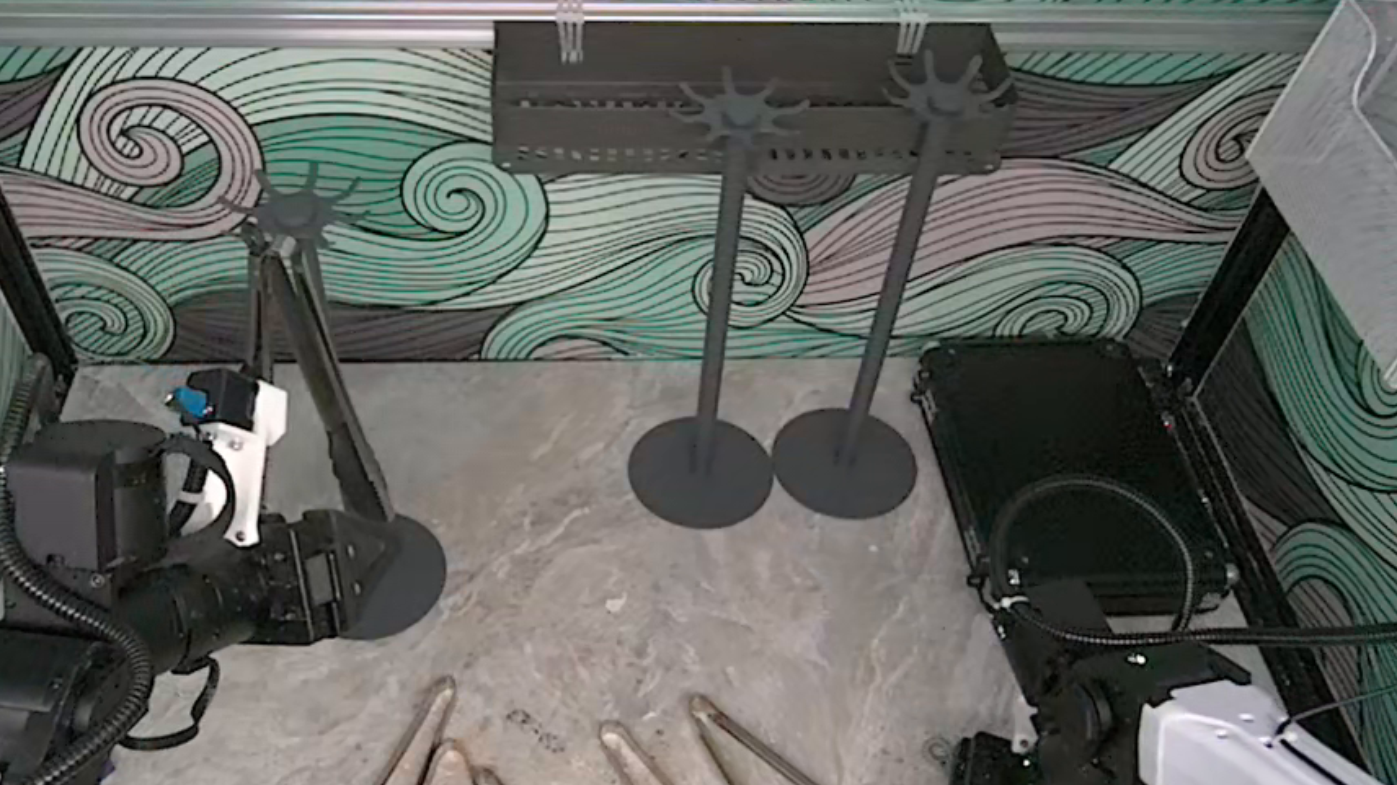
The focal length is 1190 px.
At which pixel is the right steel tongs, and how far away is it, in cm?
(622, 779), 94.2 cm
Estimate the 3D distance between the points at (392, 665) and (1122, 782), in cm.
58.7
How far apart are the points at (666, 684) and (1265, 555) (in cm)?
61.8
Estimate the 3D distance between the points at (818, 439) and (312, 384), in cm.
54.6
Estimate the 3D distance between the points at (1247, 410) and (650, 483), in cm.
61.0
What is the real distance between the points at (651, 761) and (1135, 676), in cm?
41.6
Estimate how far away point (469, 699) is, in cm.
99.4
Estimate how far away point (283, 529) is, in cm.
60.5
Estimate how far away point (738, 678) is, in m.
1.006
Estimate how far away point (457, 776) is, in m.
0.949
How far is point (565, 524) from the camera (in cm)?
110.8
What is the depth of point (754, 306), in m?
1.233
